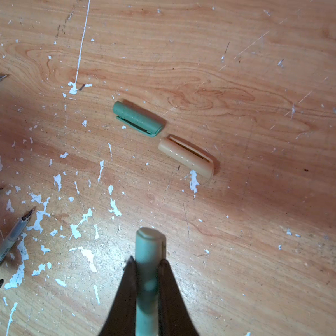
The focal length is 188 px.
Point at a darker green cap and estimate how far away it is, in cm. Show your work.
Location: (136, 118)
Edge pixels: (112, 107), (160, 132)
Apparent span = sqrt((160 - 112)^2 + (132 - 107)^2) = 54 px
Physical span ≈ 5.8 cm
Depth = focal length * physical span / apparent span = 188 * 5.8 / 54 = 20.2 cm
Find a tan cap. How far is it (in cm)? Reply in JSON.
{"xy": [187, 157], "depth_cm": 18.1}
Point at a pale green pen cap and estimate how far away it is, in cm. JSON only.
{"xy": [148, 241], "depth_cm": 8.4}
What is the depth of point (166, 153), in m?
0.189
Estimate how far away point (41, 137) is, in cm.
24.0
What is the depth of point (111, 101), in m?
0.218
